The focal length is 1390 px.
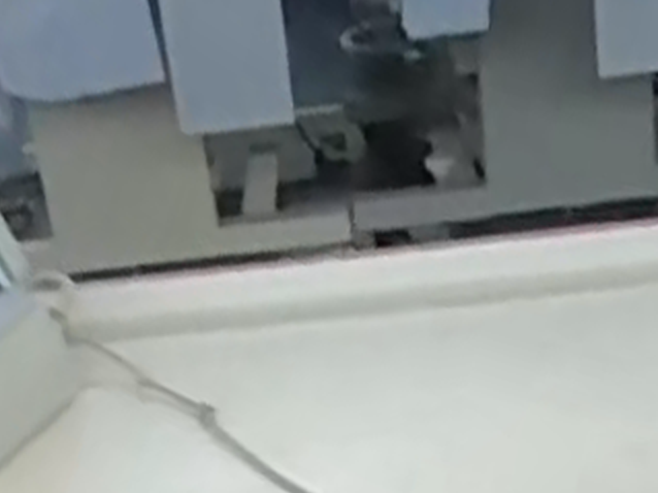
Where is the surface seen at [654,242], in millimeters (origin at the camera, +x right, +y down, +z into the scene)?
(170, -2, 737)

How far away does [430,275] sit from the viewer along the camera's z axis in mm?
751

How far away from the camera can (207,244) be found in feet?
9.470

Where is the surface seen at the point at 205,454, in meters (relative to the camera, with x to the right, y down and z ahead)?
(-0.057, 0.097, 0.640)

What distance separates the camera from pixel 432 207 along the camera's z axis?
2.779 meters

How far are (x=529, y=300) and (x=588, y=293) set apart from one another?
0.031m

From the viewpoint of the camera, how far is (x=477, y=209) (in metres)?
2.815

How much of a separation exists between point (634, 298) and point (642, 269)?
0.016 metres

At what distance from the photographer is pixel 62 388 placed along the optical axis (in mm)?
701

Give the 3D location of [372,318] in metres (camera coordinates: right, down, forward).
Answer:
(0.023, 0.039, 0.743)

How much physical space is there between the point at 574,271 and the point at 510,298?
3.6 centimetres

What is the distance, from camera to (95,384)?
704 mm

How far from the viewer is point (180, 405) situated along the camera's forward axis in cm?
67.0

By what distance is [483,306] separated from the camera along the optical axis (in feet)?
2.415

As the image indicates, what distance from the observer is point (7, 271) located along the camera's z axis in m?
0.681
